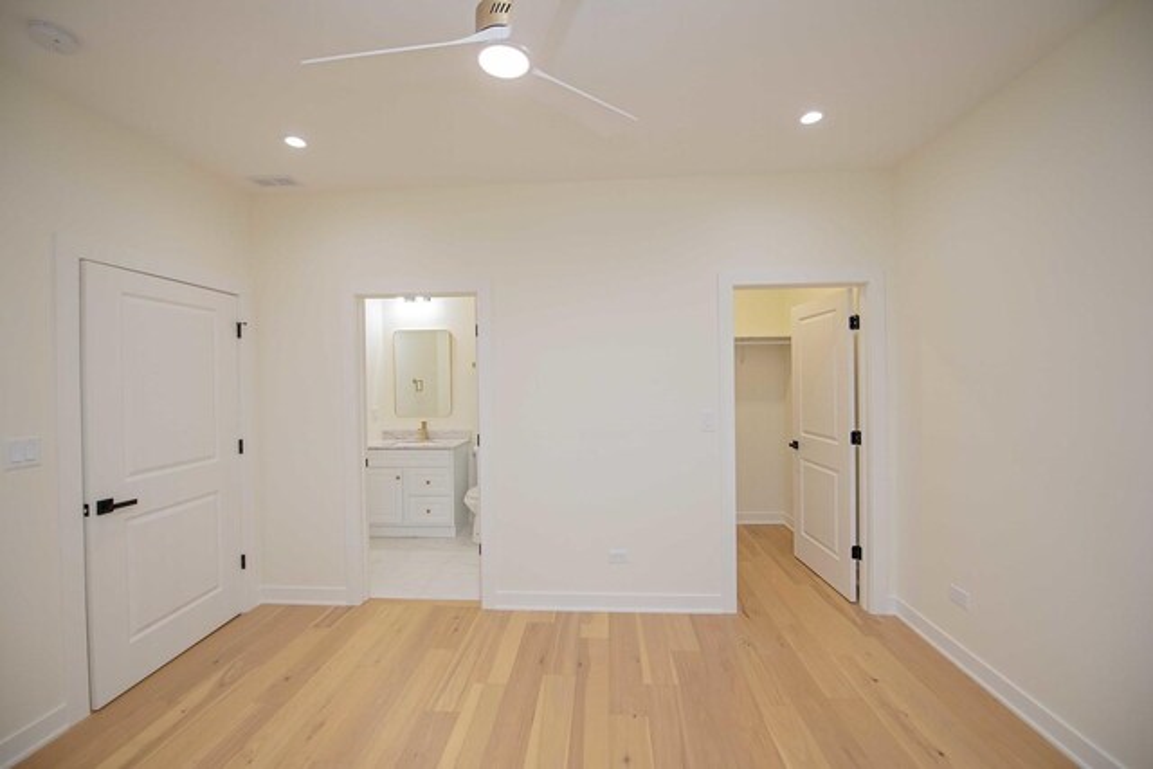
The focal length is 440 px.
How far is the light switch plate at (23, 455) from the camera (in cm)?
179.0
